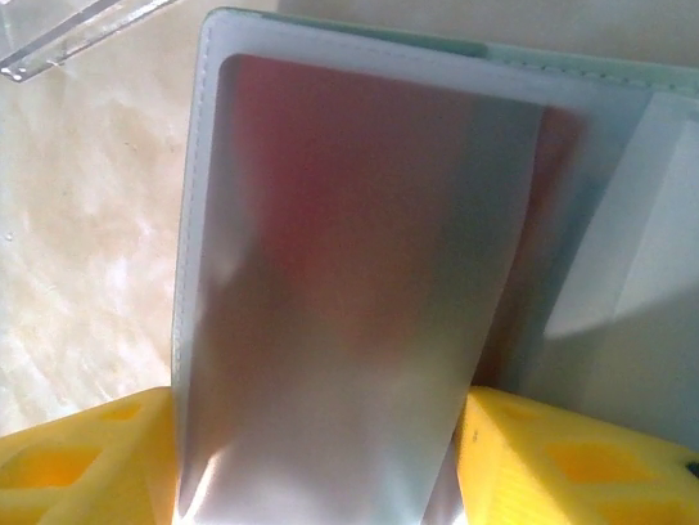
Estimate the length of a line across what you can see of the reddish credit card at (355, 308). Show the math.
Physical size ~ 4.9 cm
Endpoints: (191, 283), (488, 329)
Apparent size = sqrt((488 - 191)**2 + (329 - 283)**2) = 301 px
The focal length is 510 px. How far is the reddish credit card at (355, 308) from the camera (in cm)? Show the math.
Distance from the camera = focal length * physical size / apparent size = 510 * 4.9 / 301 = 8.3 cm
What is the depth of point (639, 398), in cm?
8.0
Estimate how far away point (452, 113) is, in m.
0.073
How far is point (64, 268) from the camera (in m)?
0.177
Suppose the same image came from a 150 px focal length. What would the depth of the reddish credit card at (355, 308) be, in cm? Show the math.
Distance from the camera = focal length * physical size / apparent size = 150 * 4.9 / 301 = 2.4 cm
